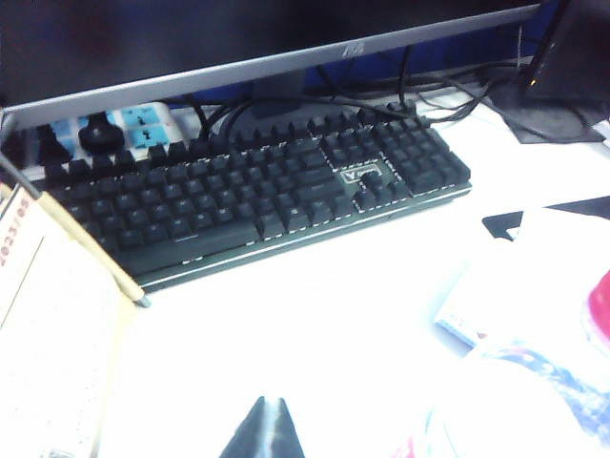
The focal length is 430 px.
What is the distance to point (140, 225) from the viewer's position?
0.352 meters

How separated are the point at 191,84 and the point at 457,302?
26.5 cm

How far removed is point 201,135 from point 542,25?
0.496 m

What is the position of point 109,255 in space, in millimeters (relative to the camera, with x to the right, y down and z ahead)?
(-156, 19, 333)

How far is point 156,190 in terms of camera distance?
0.375 meters

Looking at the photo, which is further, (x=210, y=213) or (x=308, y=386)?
(x=210, y=213)

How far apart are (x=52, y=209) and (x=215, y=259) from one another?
0.128 metres

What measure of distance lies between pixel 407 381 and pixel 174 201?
0.787ft

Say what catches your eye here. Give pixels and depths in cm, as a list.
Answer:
- keyboard (258, 196): 39.2 cm
- white tabletop (315, 316): 35.8 cm

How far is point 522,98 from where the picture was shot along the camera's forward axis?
0.620m

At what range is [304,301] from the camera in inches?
14.47

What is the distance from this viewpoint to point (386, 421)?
30.8 cm

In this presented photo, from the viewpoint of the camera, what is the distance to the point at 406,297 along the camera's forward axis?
0.383 m

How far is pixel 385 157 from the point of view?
17.70 inches

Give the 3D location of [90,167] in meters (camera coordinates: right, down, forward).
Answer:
(-0.196, -0.055, 0.382)

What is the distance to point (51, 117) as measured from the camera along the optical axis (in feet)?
0.899

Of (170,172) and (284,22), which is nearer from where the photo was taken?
(284,22)

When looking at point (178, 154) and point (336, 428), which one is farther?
point (178, 154)
